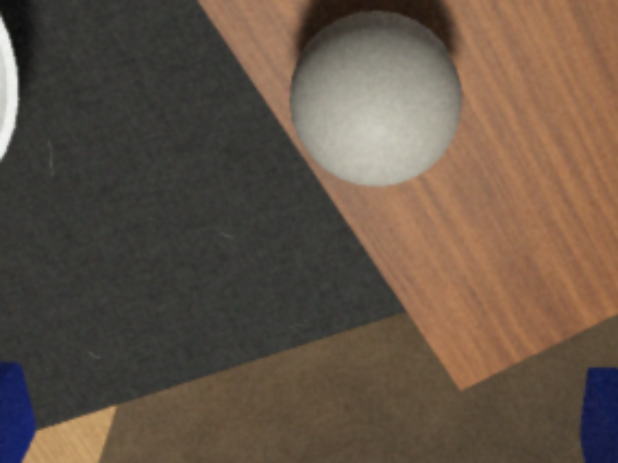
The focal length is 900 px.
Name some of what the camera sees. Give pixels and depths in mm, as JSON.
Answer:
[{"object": "ball", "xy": [375, 98], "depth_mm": 272}]

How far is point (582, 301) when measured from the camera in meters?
0.366

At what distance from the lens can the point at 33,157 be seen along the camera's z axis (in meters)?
0.344

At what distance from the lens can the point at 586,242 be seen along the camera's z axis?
0.354 metres

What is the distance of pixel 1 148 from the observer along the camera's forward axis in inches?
12.19

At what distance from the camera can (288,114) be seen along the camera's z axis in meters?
0.333

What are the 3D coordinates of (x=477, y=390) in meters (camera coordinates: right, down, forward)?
(0.152, 0.143, 0.792)

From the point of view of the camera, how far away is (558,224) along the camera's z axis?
351mm

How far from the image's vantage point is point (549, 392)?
0.752m

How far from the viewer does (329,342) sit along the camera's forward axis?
95.6 centimetres
